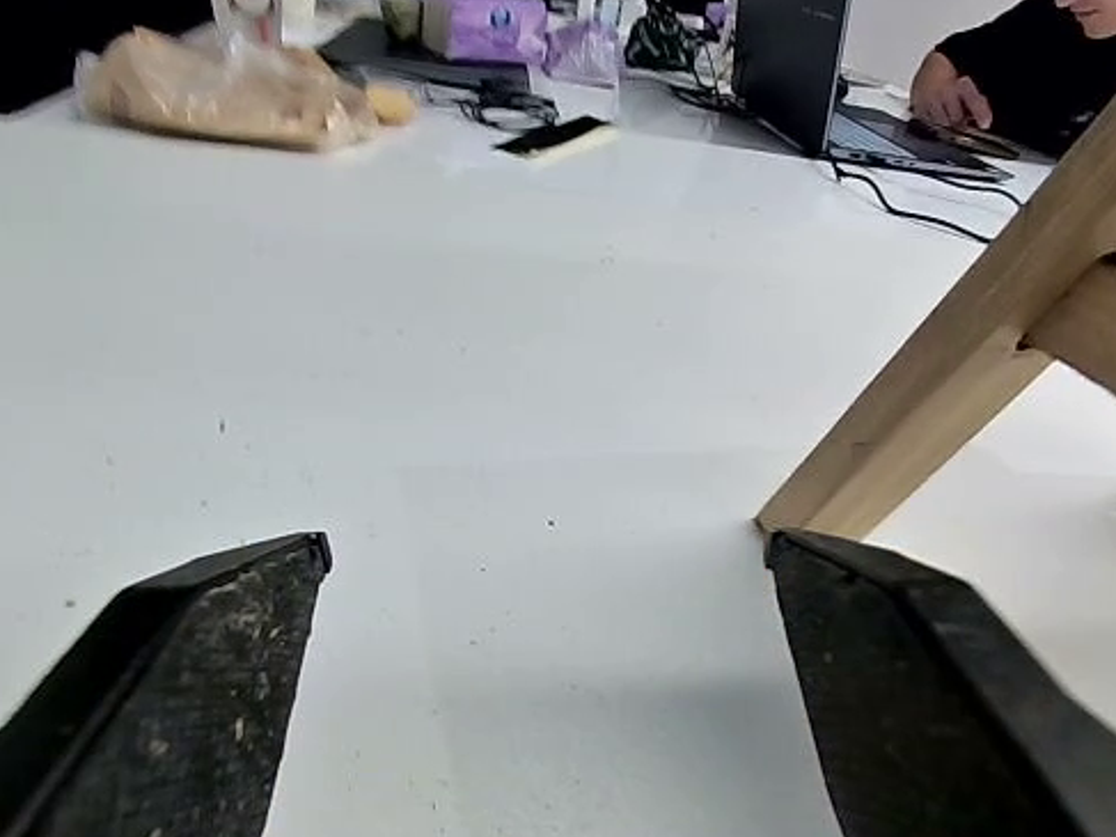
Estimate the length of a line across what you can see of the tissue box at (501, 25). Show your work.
True span ≈ 15.4 cm
Edges: (422, 25), (546, 25)
Span in pixels = 546 - 422 = 124 px
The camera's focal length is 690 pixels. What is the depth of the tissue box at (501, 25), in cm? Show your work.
Depth = focal length · true span / span in pixels = 690 · 15.4 / 124 = 85.7 cm
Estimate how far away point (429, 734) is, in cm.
17.6
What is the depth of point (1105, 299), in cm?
16.0
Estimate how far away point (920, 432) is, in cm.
20.2
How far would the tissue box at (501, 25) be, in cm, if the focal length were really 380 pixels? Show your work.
Depth = focal length · true span / span in pixels = 380 · 15.4 / 124 = 47.2 cm
